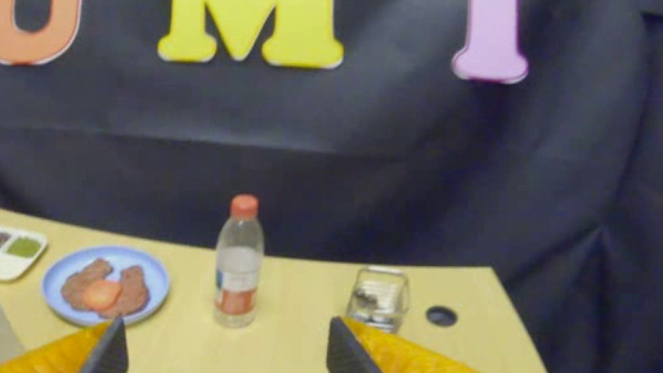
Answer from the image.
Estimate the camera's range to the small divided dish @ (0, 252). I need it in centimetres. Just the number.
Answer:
54.6
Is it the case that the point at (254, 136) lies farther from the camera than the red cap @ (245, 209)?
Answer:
yes
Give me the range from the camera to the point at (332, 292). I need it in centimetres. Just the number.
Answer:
67.8
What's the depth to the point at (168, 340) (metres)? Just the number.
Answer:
0.510
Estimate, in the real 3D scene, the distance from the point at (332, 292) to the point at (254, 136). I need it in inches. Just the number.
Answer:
14.5
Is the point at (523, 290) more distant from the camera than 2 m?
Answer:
no
